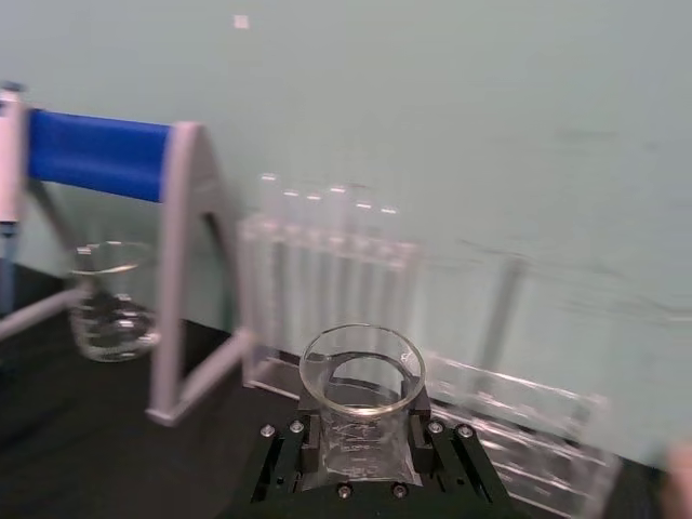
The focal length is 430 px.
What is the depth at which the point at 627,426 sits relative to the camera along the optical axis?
386 mm

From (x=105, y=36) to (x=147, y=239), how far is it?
0.795ft

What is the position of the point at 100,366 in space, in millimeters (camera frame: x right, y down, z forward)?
(-275, 120, 477)

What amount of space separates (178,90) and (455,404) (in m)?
0.441

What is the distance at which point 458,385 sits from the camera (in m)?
0.428

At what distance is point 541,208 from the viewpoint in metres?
0.350

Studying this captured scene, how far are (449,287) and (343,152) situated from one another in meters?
0.164

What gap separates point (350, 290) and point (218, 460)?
202 millimetres

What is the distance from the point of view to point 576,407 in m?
0.389

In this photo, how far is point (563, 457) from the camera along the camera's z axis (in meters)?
0.381

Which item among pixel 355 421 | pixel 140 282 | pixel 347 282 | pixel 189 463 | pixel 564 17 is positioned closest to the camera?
pixel 355 421

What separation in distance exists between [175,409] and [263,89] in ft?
1.058

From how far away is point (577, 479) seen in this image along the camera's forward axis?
14.25 inches

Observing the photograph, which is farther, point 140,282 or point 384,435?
point 140,282

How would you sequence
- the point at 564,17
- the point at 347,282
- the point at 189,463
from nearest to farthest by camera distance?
the point at 564,17
the point at 189,463
the point at 347,282

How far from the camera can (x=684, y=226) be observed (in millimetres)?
314

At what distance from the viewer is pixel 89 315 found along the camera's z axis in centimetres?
46.1

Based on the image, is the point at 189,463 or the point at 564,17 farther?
the point at 189,463

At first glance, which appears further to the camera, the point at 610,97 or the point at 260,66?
the point at 260,66

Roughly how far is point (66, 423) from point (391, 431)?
1.276 ft

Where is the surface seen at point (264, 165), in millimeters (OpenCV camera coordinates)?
(-83, -99, 448)

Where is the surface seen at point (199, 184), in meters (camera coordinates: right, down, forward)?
(-0.128, -0.067, 0.378)

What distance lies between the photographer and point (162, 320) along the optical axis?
0.385 meters
